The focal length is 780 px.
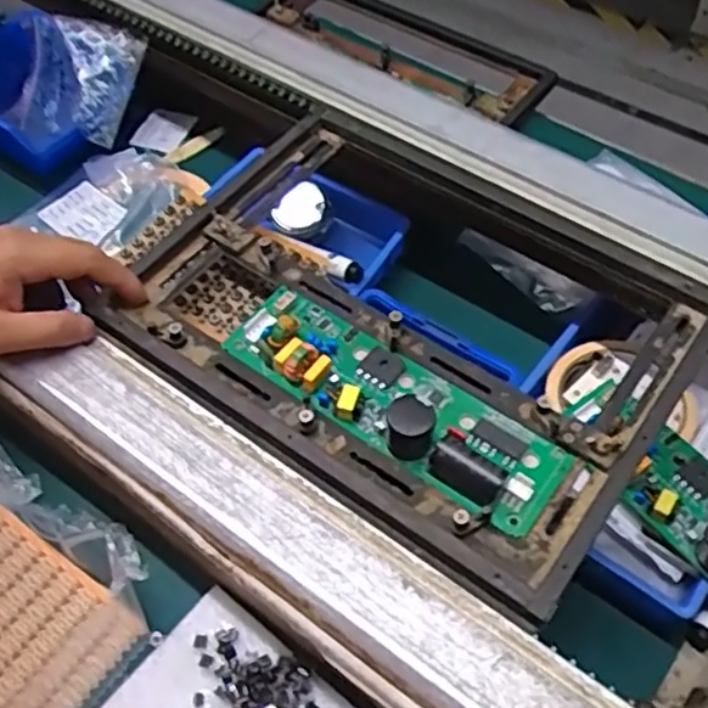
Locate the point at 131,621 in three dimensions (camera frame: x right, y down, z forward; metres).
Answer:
(-0.115, 0.138, 0.403)

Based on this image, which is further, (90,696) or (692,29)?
(692,29)

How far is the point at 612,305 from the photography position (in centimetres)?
53.6

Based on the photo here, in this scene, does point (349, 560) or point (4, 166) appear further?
point (4, 166)

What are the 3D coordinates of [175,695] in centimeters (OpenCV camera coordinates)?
(-8.7, 16.7, 37.9)

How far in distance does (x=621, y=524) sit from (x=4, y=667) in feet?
1.131

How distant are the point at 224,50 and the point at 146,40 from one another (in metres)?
0.093

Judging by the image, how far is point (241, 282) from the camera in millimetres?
506

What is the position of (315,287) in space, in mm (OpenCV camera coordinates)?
(-23, -40, 471)

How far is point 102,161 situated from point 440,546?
1.616 feet

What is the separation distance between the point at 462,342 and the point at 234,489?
7.16 inches

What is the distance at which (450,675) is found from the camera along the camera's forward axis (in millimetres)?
323

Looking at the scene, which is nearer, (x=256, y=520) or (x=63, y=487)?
(x=256, y=520)

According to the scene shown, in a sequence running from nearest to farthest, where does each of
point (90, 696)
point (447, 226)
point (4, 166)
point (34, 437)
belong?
point (90, 696) → point (34, 437) → point (447, 226) → point (4, 166)

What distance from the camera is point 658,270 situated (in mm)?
456

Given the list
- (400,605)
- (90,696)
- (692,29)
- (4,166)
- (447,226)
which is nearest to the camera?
(400,605)

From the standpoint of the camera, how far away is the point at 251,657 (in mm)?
380

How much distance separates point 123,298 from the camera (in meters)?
0.460

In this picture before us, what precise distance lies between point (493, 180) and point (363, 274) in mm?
115

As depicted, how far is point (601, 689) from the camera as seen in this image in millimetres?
325

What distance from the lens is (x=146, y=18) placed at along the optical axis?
0.636 m

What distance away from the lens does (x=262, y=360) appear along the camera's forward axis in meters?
0.430

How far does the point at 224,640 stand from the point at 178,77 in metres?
0.458
